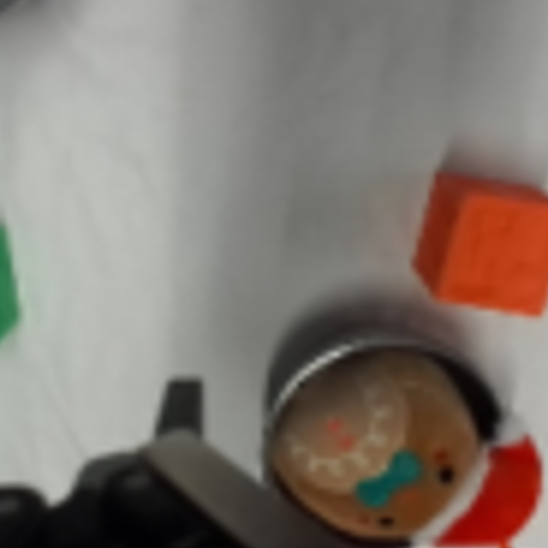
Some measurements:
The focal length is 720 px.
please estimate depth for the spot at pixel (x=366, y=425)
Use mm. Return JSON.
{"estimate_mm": 344}

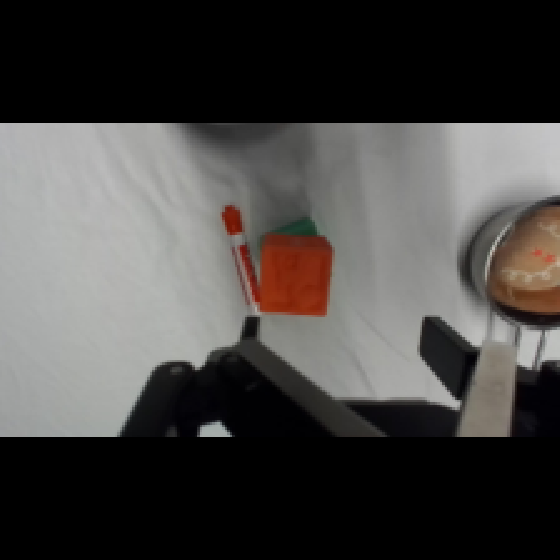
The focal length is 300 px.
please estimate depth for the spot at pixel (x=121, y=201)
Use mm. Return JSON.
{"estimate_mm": 307}

